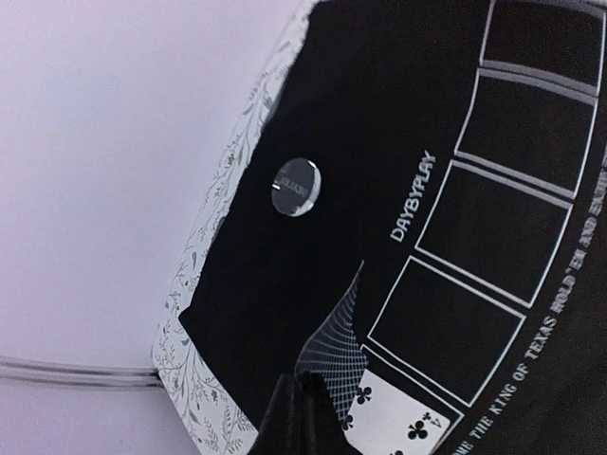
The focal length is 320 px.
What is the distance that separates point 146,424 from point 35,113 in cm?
47.7

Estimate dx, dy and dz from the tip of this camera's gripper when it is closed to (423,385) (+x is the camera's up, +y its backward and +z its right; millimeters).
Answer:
(-61, -102, 86)

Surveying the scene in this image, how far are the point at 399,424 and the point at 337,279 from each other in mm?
128

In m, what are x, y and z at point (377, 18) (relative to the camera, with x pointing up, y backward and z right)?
(0.216, -0.288, 0.082)

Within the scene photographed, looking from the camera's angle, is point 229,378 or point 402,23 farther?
point 229,378

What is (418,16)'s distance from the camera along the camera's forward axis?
0.252m

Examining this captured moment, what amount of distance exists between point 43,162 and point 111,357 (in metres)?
0.338

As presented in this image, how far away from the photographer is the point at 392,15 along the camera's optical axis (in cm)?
27.4

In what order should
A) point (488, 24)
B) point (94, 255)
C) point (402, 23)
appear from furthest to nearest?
point (94, 255) → point (402, 23) → point (488, 24)

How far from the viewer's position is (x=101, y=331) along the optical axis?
0.430m

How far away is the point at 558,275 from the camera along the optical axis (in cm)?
15.3

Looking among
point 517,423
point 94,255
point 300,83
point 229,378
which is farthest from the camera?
point 94,255

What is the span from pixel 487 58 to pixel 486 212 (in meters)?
0.124

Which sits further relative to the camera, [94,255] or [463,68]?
[94,255]

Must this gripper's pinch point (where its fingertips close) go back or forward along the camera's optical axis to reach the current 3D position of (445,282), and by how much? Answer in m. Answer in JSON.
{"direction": "forward", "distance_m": 0.112}

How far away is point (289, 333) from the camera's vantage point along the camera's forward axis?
0.287 m

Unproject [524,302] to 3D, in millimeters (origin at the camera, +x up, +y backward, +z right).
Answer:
(-50, -164, 140)

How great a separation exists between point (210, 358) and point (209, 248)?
14.4 cm

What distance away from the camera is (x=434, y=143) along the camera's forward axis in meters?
0.231

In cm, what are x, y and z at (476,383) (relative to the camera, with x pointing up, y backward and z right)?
(-10.4, -17.1, 11.5)

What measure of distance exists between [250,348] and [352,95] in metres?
0.274

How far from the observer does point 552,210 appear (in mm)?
163

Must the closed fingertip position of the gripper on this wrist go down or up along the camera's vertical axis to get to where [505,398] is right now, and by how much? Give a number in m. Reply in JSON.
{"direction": "down", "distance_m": 0.059}

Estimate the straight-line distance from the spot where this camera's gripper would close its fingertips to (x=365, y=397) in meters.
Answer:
0.156

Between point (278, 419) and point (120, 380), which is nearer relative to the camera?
point (278, 419)

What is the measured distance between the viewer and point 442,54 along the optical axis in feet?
0.761

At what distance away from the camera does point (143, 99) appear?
1.183 feet
